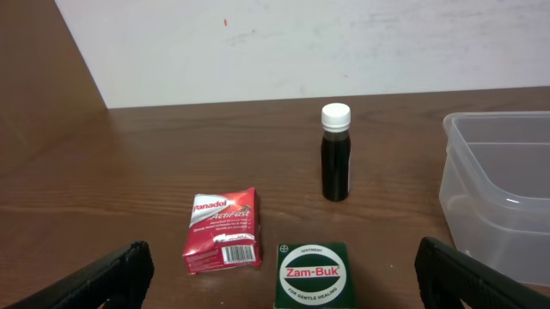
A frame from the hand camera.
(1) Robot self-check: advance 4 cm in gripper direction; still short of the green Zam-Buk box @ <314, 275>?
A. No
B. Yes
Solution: B. Yes
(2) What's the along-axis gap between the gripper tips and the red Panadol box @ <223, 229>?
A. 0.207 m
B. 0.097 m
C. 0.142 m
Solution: C. 0.142 m
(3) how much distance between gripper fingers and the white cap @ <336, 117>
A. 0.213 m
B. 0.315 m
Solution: A. 0.213 m
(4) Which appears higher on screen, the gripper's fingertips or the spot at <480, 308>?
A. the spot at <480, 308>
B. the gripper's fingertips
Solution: B. the gripper's fingertips
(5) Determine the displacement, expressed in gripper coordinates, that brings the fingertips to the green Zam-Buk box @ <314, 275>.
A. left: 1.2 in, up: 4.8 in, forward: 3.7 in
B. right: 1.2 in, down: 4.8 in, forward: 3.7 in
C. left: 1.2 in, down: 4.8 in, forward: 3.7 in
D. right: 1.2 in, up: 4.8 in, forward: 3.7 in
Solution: B. right: 1.2 in, down: 4.8 in, forward: 3.7 in
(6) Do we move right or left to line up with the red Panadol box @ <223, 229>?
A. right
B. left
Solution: B. left
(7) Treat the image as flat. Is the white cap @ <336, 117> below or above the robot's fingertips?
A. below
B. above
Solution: B. above
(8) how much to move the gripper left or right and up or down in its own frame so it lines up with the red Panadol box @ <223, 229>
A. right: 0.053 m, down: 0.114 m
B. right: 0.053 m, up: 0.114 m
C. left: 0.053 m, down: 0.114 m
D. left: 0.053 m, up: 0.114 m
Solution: C. left: 0.053 m, down: 0.114 m
